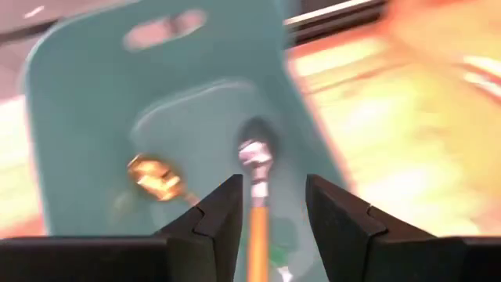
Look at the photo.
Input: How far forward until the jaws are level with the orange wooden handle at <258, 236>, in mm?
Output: Around 90 mm to go.
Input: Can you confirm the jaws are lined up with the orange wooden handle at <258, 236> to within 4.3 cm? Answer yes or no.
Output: no
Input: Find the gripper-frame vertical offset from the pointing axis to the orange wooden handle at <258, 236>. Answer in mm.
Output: Shift 102 mm down.
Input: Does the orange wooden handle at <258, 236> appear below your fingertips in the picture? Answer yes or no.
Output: Yes.
